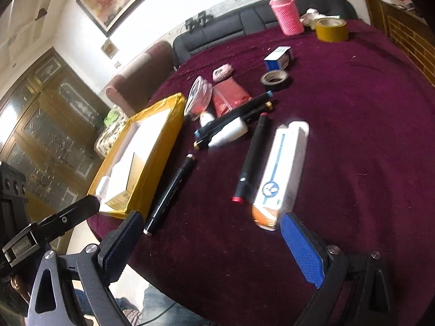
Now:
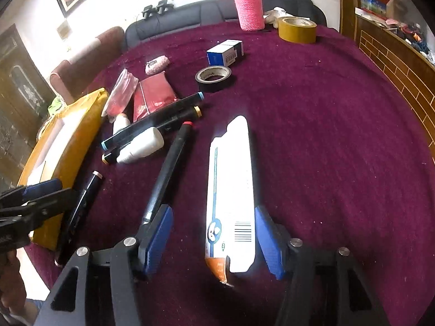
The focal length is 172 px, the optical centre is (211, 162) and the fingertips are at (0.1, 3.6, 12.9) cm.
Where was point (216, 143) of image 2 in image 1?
[283, 130]
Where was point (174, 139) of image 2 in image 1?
[256, 126]
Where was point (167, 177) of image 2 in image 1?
[255, 154]
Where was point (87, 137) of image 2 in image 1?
[174, 131]
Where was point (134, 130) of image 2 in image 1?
[222, 121]
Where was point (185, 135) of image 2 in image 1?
[264, 123]
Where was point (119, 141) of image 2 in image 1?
[210, 130]
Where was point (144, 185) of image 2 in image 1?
[235, 161]
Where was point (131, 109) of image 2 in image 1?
[212, 108]
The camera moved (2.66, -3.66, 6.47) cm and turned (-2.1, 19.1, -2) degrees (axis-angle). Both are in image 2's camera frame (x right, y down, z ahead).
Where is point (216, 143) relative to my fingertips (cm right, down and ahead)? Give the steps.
Same point in image 1: (283, 130)
Lens distortion: too large to triangulate
Estimated depth ~ 17.6 cm
Right of the camera = (x - centre x) * depth / focal length = (216 - 211) * 17.6 / 172 = 0.5 cm
Down from the camera = (y - centre y) * depth / focal length = (143 - 162) * 17.6 / 172 = -1.9 cm
From the fingertips = (right, down, depth) - fingertips = (0.5, -1.9, 17.6) - (0.1, 3.6, 12.9) = (0.4, -5.5, 4.7) cm
Between the fingers? no
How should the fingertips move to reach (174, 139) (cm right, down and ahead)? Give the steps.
Same point in image 1: (256, 126)
Lens distortion: too large to triangulate
Estimated depth ~ 18.5 cm
Right of the camera = (x - centre x) * depth / focal length = (174 - 211) * 18.5 / 172 = -4.0 cm
Down from the camera = (y - centre y) * depth / focal length = (139 - 162) * 18.5 / 172 = -2.5 cm
From the fingertips = (right, down, depth) - fingertips = (-4.0, -2.5, 18.5) - (0.1, 3.6, 12.9) = (-4.1, -6.1, 5.6) cm
Between the fingers? no
